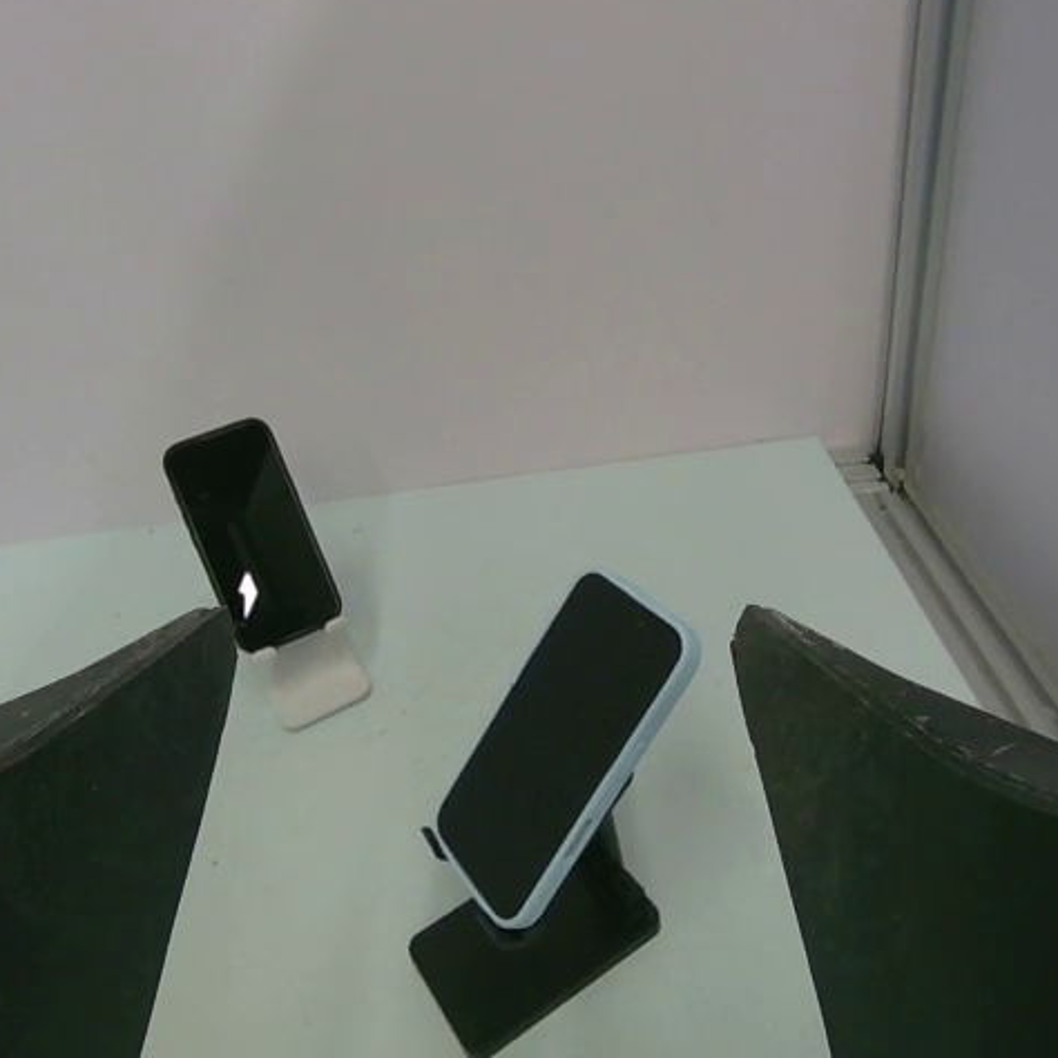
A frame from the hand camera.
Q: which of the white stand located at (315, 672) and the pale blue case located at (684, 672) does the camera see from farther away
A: the white stand
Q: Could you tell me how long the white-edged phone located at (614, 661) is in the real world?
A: 15.0 cm
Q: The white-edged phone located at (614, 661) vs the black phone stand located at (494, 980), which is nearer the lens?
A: the white-edged phone
